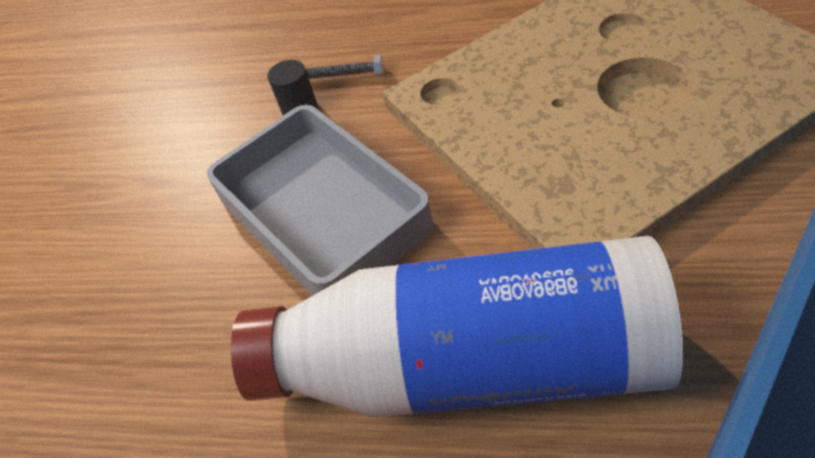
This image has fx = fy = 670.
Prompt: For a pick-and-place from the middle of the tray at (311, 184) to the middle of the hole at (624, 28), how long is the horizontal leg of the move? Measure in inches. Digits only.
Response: 7

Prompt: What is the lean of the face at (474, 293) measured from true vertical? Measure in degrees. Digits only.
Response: 88

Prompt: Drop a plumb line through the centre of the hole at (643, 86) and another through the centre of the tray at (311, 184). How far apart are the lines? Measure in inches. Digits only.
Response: 6

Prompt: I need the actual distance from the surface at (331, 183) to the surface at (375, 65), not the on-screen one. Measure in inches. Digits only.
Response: 3

